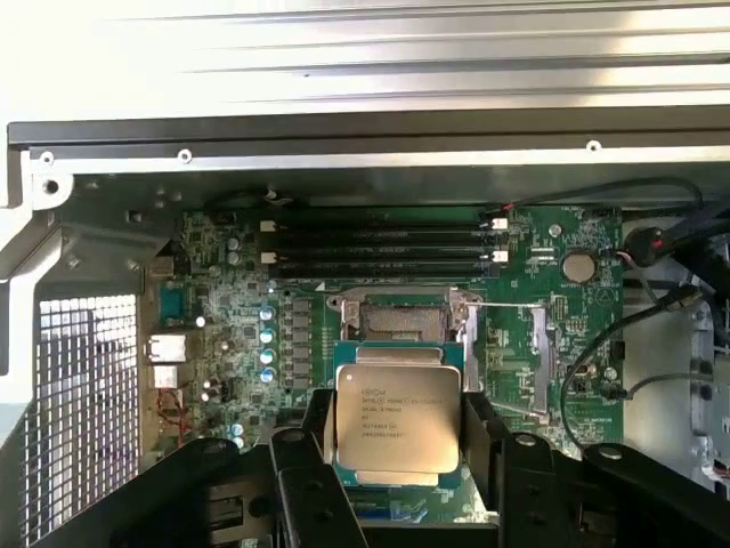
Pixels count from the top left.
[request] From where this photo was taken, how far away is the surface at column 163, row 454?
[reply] Its depth is about 29.0 cm.
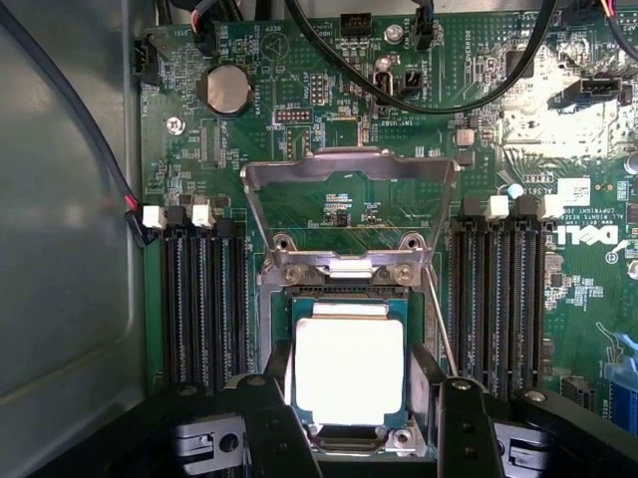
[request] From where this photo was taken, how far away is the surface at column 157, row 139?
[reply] Its depth is about 17.3 cm.
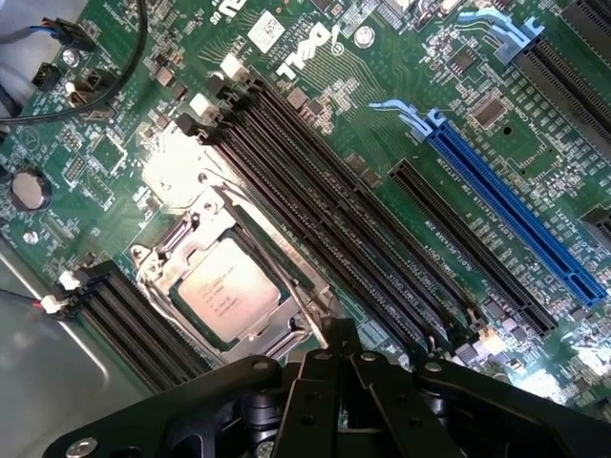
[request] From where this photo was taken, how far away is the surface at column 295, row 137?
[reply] Its depth is about 16.2 cm.
